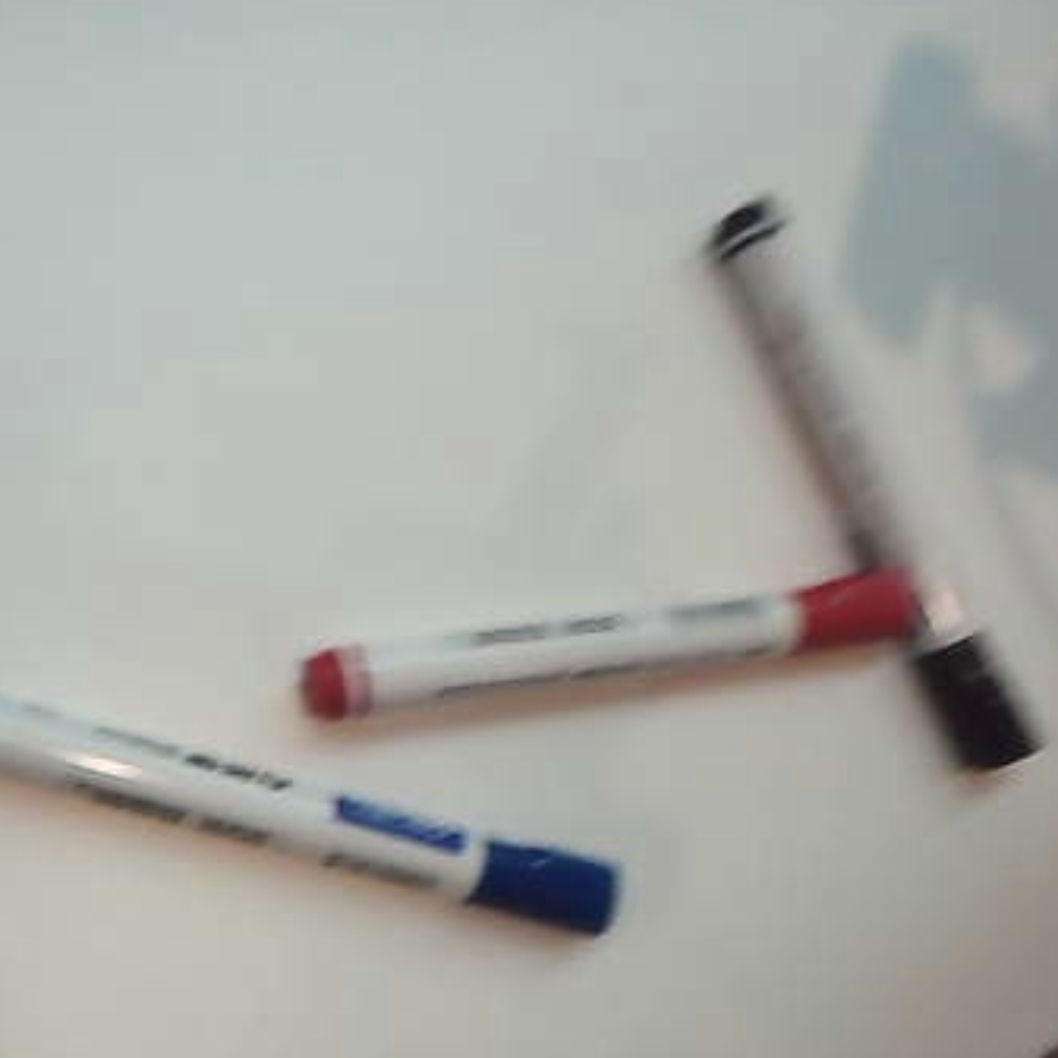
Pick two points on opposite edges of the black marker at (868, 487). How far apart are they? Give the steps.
Physical span ≈ 14.4 cm
Endpoints: (733, 211), (1004, 766)
Apparent span = √((1004 - 733)² + (766 - 211)²) = 618 px
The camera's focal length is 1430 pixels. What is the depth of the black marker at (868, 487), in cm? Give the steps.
Distance = focal length · physical span / apparent span = 1430 · 14.4 / 618 = 33.3 cm
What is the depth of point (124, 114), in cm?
30.3
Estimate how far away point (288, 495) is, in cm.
30.2
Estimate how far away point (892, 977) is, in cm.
32.9
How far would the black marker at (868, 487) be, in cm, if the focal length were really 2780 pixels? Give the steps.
Distance = focal length · physical span / apparent span = 2780 · 14.4 / 618 = 64.8 cm
